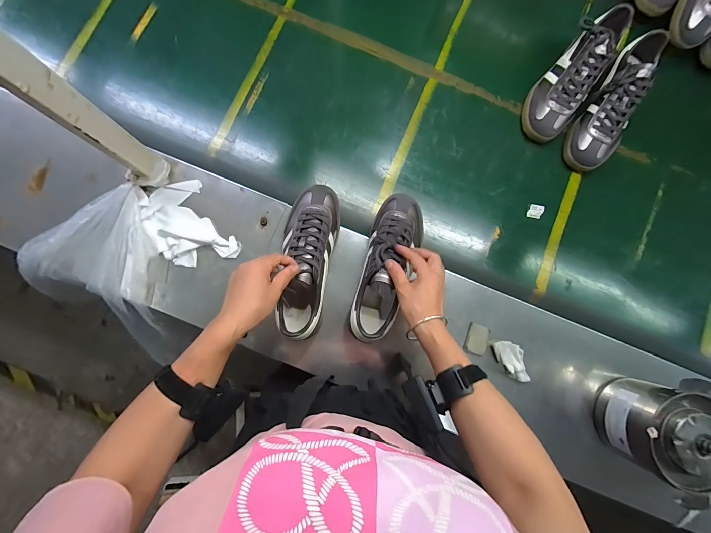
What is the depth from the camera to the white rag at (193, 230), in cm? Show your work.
Edge pixels: (177, 182), (226, 258)
Physical size across the view ≈ 16.7 cm
Size in the image = √((226 − 177)² + (258 − 182)²) = 90 px
Focal length ≈ 320 px
Distance = focal length × physical size ÷ size in the image = 320 × 16.7 ÷ 90 = 59.4 cm
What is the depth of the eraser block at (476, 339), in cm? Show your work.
Edge pixels: (481, 325), (472, 354)
Physical size across the view ≈ 5.6 cm
Size in the image = √((481 − 472)² + (354 − 325)²) = 30 px
Distance = focal length × physical size ÷ size in the image = 320 × 5.6 ÷ 30 = 59.7 cm
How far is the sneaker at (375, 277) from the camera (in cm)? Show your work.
Edge pixels: (407, 194), (369, 342)
Physical size across the view ≈ 25.7 cm
Size in the image = √((407 − 369)² + (342 − 194)²) = 153 px
Distance = focal length × physical size ÷ size in the image = 320 × 25.7 ÷ 153 = 53.8 cm
